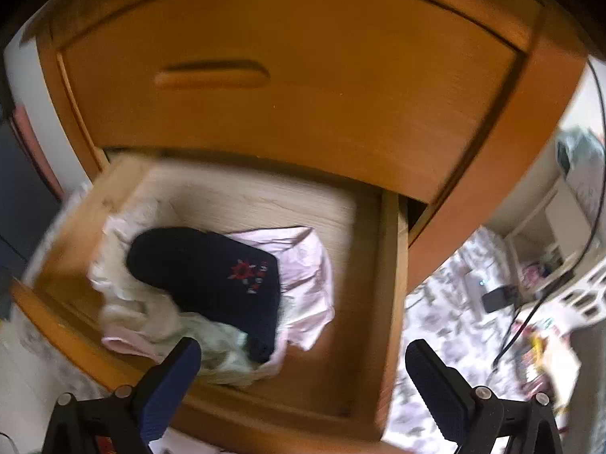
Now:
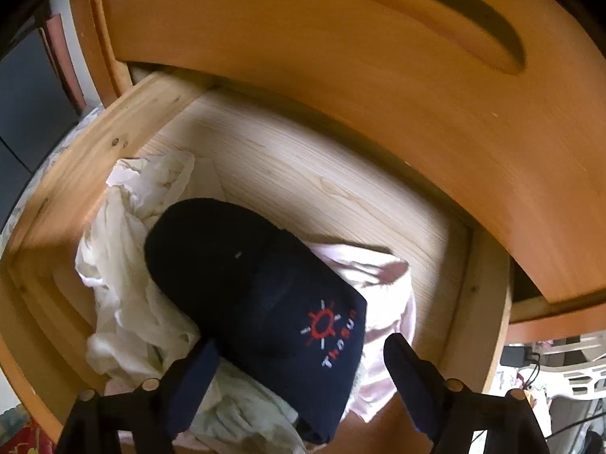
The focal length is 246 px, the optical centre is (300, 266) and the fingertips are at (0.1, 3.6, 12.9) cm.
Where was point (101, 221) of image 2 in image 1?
[104, 252]
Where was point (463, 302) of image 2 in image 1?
[379, 247]
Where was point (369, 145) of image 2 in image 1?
[278, 163]
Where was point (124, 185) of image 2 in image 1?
[116, 229]
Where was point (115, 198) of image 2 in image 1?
[112, 237]
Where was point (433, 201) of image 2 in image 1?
[342, 187]
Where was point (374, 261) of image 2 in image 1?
[288, 235]
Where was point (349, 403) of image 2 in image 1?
[284, 330]
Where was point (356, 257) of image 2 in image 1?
[274, 236]
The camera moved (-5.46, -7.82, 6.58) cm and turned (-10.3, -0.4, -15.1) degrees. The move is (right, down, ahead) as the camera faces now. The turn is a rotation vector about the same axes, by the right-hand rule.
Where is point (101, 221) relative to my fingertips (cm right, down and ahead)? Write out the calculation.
In image 1: (104, 252)
Lens distortion: too large to triangulate
Estimated depth ≈ 13.7 cm
Right of the camera ≈ -15.0 cm
Down from the camera ≈ -3.4 cm
Offset = (right, down, depth) − fingertips = (-15.0, -3.4, 13.7) − (0.1, 3.6, 12.9) = (-15.1, -7.0, 0.8) cm
Would the fingertips close on that exact spot? no
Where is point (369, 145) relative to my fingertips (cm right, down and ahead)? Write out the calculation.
In image 1: (278, 163)
Lens distortion: too large to triangulate
Estimated depth ≈ 22.3 cm
Right of the camera ≈ 7.0 cm
Down from the camera ≈ -12.4 cm
Offset = (right, down, depth) − fingertips = (7.0, -12.4, 22.3) − (0.1, 3.6, 12.9) = (6.9, -16.0, 9.4) cm
Would the fingertips close on that exact spot? no
